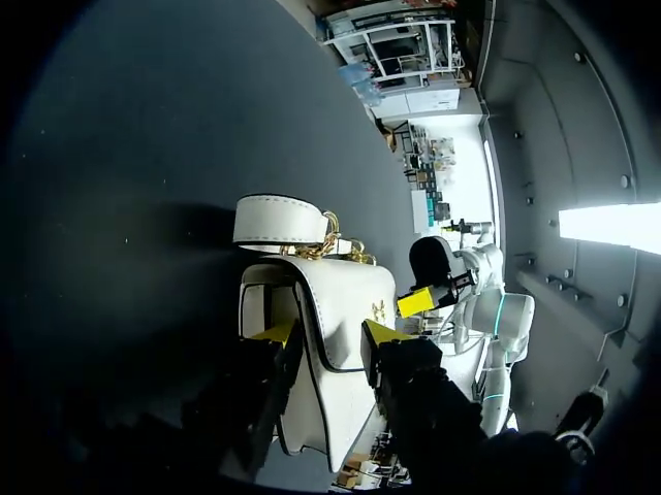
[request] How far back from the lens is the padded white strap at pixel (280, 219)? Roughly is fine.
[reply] 3 inches
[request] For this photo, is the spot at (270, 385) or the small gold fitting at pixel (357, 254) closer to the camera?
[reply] the spot at (270, 385)
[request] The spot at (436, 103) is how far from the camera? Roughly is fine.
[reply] 136 inches
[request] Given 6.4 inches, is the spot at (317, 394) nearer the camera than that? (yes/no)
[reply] yes
